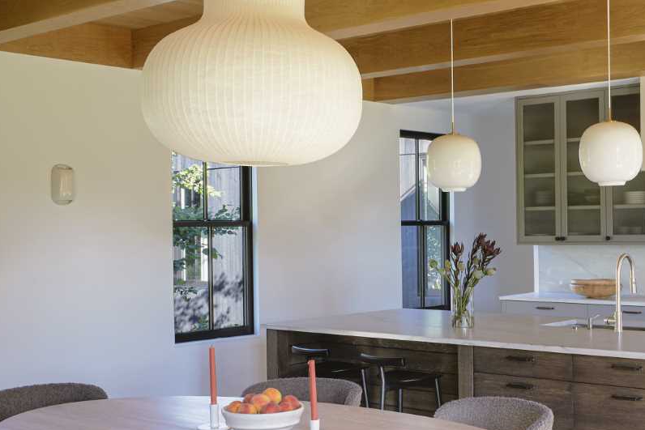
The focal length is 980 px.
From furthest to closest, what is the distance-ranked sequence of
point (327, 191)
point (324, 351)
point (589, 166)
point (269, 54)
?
point (327, 191), point (324, 351), point (589, 166), point (269, 54)

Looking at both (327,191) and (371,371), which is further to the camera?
(327,191)

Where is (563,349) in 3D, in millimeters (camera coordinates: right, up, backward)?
(1069, -598, -4265)

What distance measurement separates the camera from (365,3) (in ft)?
16.5

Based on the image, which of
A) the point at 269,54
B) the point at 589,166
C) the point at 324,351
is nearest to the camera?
the point at 269,54

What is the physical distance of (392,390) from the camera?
5163 millimetres

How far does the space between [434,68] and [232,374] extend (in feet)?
8.47

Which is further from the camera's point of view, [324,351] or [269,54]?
[324,351]

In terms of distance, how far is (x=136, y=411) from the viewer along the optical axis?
3.71m

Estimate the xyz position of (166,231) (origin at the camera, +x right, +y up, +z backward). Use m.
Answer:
(-1.01, -0.11, -6.72)

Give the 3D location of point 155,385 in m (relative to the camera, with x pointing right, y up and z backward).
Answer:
(-1.08, -1.12, -6.66)

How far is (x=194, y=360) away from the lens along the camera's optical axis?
6876mm

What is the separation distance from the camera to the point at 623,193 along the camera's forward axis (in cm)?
730

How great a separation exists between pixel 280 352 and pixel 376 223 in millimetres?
2607

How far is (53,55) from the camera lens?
6.24 meters

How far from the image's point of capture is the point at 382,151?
26.5ft

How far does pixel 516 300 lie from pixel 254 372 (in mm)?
2065

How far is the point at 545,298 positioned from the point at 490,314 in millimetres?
1846

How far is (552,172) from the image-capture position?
773cm

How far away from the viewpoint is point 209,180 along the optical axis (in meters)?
7.12

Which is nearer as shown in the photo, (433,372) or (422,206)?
(433,372)

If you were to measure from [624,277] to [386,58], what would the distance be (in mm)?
2718

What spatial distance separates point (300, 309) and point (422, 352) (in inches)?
102
